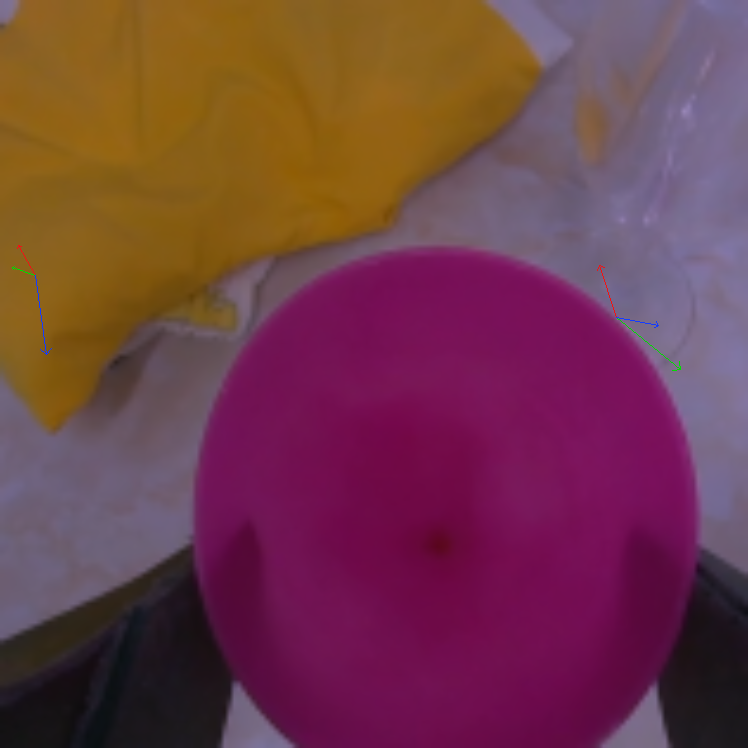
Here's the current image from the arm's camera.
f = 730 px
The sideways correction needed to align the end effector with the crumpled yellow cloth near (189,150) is 10 centimetres left.
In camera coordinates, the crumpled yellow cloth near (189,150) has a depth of 29 centimetres.
